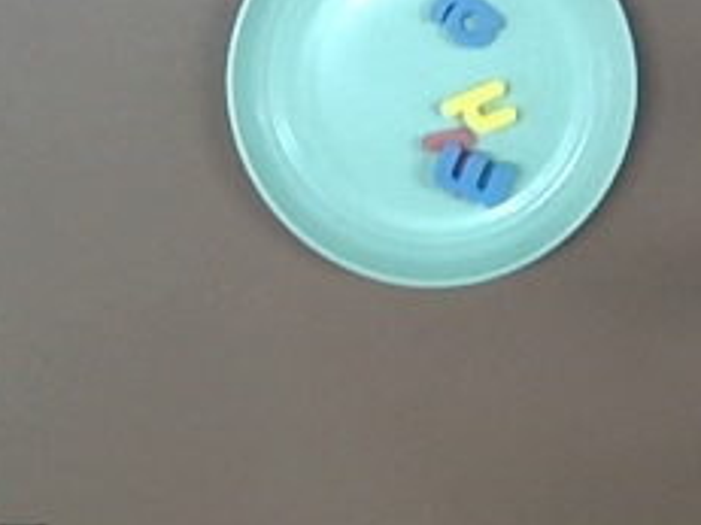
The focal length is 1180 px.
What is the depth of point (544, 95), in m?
0.594
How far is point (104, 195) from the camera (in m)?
0.611
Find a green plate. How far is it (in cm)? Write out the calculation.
Position in the image: (332, 83)
Edge pixels: (226, 83), (638, 83)
Size in the image = 638 - 226 = 412 px
Actual size ≈ 20.2 cm
Distance from the camera = focal length · actual size / size in the image = 1180 · 20.2 / 412 = 57.9 cm
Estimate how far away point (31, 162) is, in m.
0.607
